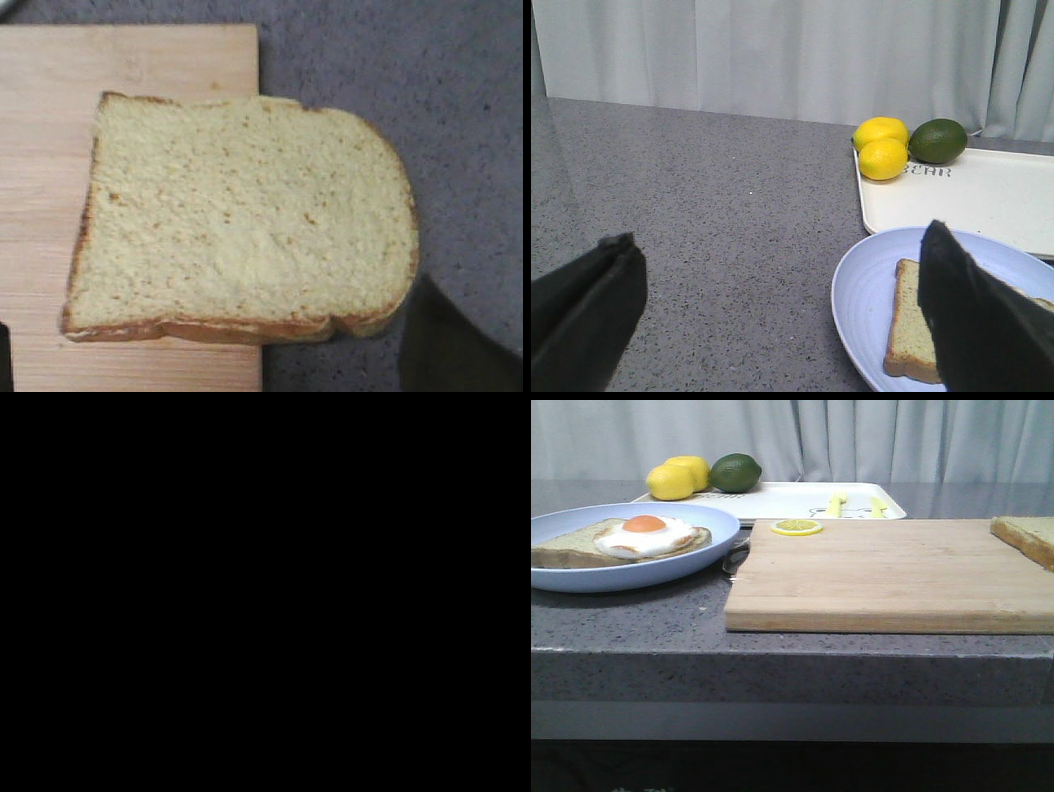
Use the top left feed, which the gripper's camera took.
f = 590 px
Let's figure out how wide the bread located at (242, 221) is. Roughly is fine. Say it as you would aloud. One hundred forty millimetres
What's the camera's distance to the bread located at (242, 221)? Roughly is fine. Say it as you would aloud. Two hundred fifty-three millimetres
